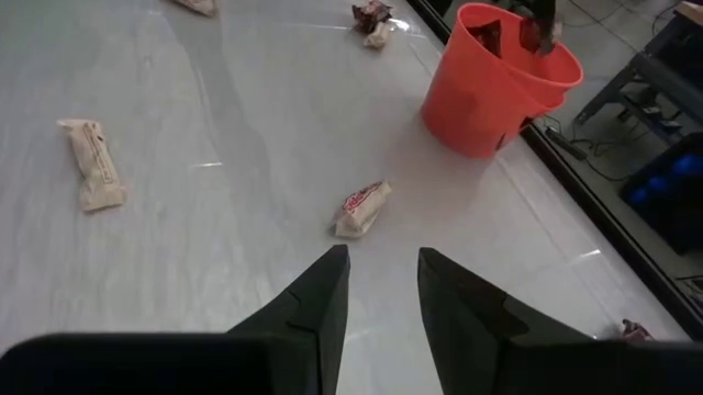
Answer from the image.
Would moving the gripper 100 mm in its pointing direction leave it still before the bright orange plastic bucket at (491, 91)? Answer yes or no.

yes

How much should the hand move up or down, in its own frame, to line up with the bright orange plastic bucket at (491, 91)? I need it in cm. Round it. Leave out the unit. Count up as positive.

3

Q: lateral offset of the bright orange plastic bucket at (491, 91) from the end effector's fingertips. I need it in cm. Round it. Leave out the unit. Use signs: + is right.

12

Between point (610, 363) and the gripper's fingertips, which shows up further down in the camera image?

point (610, 363)

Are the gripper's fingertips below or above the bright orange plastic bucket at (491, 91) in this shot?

below

